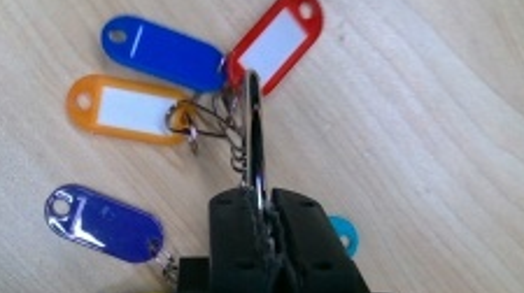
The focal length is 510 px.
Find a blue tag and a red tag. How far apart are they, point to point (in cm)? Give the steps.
Blue tag: pixel (161, 54), depth ≈ 18.4 cm
Red tag: pixel (278, 40), depth ≈ 19.2 cm
Gap in the image plane ≈ 4.4 cm
Depth gap = 19.2 − 18.4 = 0.8 cm
Total distance = √(gap in the image plane² + depth gap²) = √(4.4² + 0.8²) = 4.5 cm
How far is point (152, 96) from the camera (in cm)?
19.2
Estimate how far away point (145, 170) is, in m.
0.199
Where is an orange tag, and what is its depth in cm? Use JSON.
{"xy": [124, 110], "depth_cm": 19.1}
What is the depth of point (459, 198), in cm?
21.8
